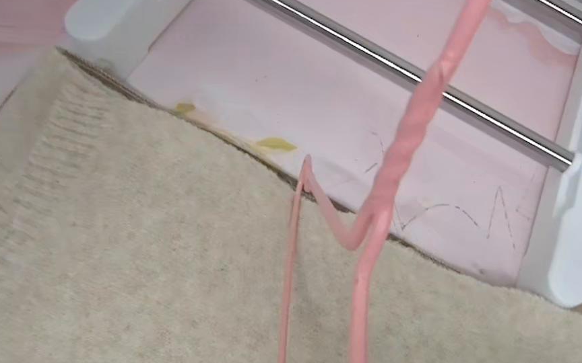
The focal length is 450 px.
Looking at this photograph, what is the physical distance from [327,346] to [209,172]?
0.13 meters

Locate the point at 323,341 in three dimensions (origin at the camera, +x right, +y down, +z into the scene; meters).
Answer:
(0.021, 0.091, 0.267)

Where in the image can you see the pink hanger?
(358, 341)

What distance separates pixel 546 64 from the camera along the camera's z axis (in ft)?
1.45

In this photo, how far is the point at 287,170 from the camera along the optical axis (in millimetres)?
354

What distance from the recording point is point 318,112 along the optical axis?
0.38 metres

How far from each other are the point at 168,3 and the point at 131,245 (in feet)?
0.63

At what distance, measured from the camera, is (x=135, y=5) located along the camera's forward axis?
355 mm

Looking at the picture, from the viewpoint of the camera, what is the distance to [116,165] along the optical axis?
309mm

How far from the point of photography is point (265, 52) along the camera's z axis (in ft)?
1.33

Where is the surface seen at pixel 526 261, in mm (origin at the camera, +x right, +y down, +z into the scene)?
(186, 58, 331)

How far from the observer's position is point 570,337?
0.27 m

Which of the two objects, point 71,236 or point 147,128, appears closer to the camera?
point 71,236

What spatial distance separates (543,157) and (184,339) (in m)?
0.30

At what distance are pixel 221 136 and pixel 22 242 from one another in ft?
0.47

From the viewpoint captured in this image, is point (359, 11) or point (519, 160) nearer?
point (519, 160)

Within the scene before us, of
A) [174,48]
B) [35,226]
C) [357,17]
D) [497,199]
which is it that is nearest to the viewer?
[35,226]

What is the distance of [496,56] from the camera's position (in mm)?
440
